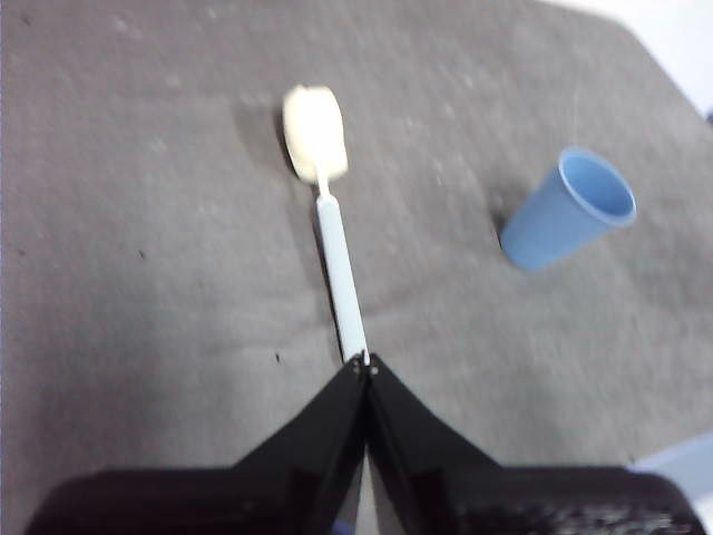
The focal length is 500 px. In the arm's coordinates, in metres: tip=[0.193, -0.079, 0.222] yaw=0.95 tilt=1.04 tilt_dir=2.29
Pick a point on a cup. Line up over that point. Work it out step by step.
Cup: at (553, 208)
Spot straight below the gripper: (228, 523)
Offset right in the image: about 0.225 m
Offset up in the image: about 0.246 m
Image right, in the arm's axes = (cos(yaw), sin(yaw)) = (cos(0.95), sin(0.95)) = (0.582, 0.813)
Image up, in the arm's axes = (-sin(yaw), cos(yaw)) = (-0.813, 0.582)
Move = offset right * image right + offset up * image up = 0.225 * (0.582, 0.813) + 0.246 * (-0.813, 0.582) = (-0.069, 0.326) m
Target = tip + move = (0.193, -0.079) + (-0.069, 0.326) = (0.124, 0.247) m
Distance to move = sqrt((-0.069)^2 + 0.326^2) = 0.333 m
Lined up before the move (within 0.02 m)? 0.333 >= 0.02, so no
